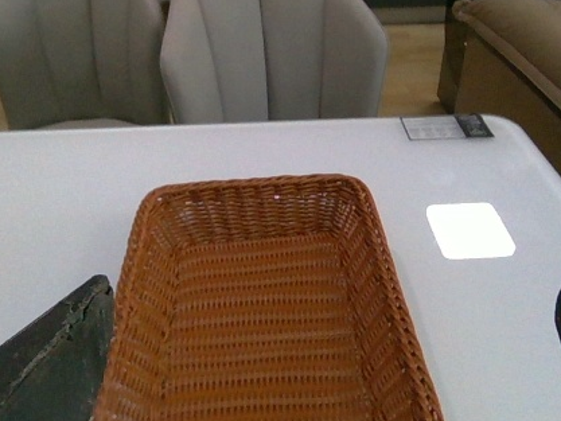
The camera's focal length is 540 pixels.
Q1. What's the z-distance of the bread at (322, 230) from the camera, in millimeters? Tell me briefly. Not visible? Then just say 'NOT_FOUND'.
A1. NOT_FOUND

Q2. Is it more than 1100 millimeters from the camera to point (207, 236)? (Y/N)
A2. N

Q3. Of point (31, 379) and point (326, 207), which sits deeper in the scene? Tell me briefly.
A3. Point (326, 207) is farther.

